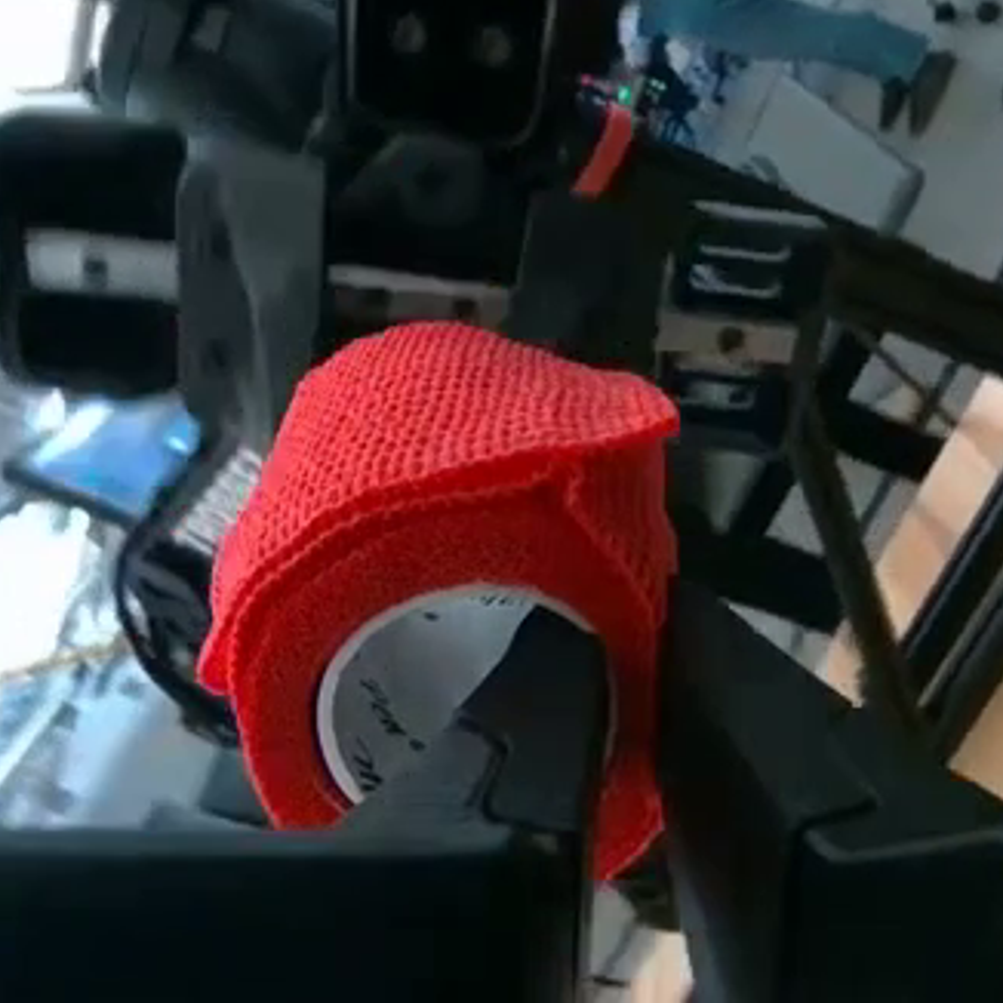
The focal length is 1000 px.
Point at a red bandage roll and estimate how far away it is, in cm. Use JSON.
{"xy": [453, 506], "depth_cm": 9.1}
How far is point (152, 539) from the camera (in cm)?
44.2
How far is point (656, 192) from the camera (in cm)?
24.5
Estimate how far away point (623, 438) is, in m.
0.095
